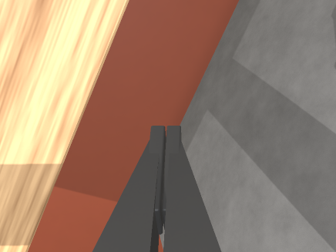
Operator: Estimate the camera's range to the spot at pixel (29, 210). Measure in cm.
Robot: about 31.4 cm
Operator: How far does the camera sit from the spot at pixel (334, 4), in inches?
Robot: about 20.7 in
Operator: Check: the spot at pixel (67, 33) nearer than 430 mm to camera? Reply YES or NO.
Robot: YES
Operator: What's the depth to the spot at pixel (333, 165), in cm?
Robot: about 43.4 cm
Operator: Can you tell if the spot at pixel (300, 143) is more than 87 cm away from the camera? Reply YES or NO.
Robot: NO
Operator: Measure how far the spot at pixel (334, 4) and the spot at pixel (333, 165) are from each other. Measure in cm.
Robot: about 26.7 cm
